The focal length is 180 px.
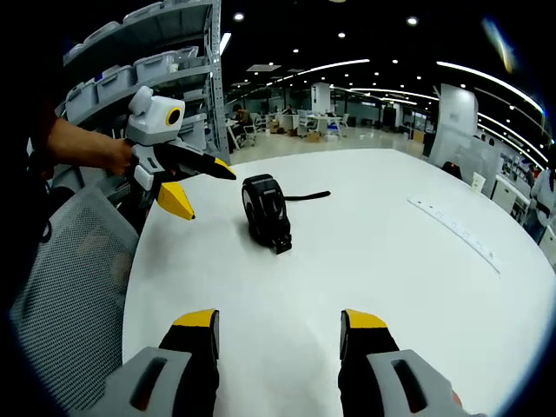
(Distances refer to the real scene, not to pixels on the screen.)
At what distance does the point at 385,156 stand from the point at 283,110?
547.4 cm

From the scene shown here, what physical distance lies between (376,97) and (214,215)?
7.038m

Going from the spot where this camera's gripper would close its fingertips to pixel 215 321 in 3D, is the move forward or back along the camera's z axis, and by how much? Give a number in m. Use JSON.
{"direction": "back", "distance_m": 0.036}

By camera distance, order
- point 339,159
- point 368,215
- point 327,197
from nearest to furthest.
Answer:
point 368,215
point 327,197
point 339,159

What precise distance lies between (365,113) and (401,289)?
674.5 centimetres

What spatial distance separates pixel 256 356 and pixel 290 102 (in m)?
6.596

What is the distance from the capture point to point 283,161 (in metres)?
0.601

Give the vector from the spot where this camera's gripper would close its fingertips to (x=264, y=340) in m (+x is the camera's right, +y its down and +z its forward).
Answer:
(-0.019, 0.051, 0.024)

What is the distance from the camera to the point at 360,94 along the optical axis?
475.9 centimetres

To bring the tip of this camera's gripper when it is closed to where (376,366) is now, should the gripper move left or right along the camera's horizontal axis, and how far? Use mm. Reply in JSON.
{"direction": "right", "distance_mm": 32}

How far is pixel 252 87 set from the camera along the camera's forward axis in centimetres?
487.8

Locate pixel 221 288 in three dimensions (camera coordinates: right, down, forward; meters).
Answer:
(-0.070, 0.080, 0.202)

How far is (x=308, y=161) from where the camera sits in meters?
0.595

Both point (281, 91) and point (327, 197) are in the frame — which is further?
point (281, 91)

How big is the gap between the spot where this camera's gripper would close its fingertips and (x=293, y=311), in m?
0.060

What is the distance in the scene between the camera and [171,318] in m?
0.162

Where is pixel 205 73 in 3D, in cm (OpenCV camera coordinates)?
(-41.4, -81.9, 70.1)

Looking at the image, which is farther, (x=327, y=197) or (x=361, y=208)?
(x=327, y=197)

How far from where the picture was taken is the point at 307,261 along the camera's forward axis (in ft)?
0.764

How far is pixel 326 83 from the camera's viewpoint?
4745 millimetres

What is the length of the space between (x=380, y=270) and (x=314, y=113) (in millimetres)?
5328

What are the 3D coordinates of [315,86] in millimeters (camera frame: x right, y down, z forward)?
(1167, -4514, 4822)

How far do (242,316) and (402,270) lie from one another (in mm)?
211

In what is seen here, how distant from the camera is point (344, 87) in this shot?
4725 millimetres

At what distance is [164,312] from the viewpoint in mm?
168

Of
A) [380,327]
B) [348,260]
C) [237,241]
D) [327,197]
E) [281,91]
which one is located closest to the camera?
[380,327]

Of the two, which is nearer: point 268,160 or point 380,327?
point 380,327
